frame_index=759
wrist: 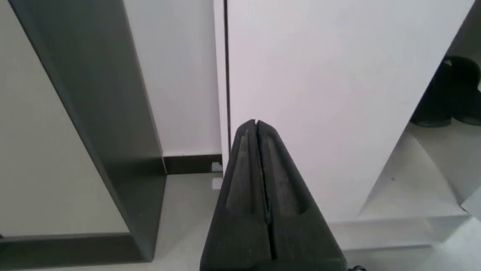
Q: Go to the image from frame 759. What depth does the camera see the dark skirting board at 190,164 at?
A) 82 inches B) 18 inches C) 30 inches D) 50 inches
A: C
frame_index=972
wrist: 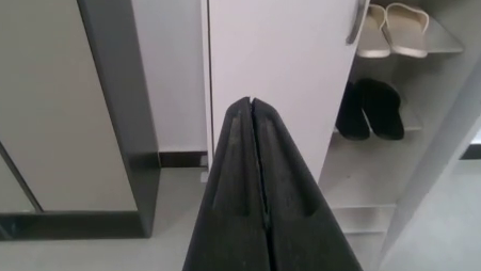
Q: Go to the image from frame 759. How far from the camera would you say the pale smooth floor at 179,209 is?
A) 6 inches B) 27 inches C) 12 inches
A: B
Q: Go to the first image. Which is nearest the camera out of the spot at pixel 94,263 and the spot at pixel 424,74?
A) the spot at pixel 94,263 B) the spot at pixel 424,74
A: B
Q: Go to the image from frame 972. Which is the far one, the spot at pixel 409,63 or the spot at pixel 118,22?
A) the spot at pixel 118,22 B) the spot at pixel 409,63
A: B
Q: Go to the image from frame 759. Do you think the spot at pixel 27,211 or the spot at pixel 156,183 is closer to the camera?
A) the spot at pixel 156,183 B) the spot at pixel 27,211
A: B
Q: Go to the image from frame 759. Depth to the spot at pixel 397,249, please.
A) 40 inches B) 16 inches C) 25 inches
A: C
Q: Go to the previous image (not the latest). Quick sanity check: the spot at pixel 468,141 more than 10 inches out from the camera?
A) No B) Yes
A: B
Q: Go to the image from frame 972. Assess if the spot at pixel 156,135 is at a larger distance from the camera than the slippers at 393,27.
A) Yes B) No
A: A
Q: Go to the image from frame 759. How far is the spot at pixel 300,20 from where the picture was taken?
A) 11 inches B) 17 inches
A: A
